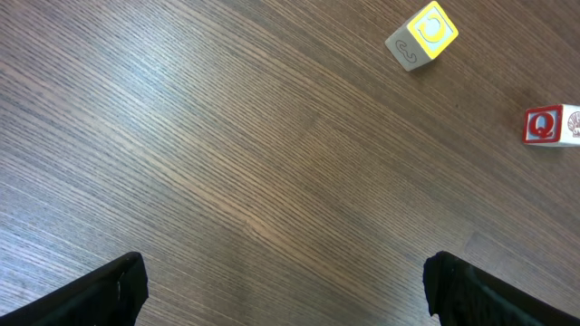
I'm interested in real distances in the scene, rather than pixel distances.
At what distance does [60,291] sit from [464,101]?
0.273 m

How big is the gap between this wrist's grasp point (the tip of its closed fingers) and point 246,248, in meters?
0.122

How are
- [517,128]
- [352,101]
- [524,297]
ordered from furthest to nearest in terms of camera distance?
[517,128] > [352,101] > [524,297]

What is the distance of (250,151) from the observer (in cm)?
20.9

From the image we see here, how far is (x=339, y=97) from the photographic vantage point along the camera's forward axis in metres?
0.220

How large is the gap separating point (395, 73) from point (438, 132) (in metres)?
0.059

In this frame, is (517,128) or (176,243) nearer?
(176,243)

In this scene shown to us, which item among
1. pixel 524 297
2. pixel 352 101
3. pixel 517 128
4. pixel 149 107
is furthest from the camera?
pixel 517 128

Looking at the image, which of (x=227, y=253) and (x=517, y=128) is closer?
(x=227, y=253)

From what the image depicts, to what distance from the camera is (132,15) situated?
19.4 cm

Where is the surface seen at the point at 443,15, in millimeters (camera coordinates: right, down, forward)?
(104, -101, 200)

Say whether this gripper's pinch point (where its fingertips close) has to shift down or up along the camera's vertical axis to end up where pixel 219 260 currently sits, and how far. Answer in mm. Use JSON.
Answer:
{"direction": "down", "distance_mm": 34}

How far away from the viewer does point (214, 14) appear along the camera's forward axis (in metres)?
0.203

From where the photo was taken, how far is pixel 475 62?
0.792 ft

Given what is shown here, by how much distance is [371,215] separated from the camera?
0.743 ft

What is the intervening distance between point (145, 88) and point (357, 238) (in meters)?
0.185

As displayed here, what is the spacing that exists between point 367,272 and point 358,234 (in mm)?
31

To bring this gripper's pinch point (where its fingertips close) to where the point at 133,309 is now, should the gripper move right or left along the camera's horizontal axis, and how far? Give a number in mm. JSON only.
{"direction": "left", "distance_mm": 47}

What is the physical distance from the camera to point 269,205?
21.2cm

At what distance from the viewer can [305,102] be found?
21.6 cm

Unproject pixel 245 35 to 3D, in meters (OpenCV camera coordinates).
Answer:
(-0.033, -0.090, 0.207)

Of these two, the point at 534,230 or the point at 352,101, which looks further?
the point at 534,230

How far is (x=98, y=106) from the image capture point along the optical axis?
19.1 cm

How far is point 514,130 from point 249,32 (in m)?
0.234

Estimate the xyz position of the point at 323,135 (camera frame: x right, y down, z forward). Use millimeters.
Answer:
(24, -21, 219)

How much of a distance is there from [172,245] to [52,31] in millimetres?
158

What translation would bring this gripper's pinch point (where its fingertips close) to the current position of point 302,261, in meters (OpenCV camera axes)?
(0.009, 0.038, 0.122)
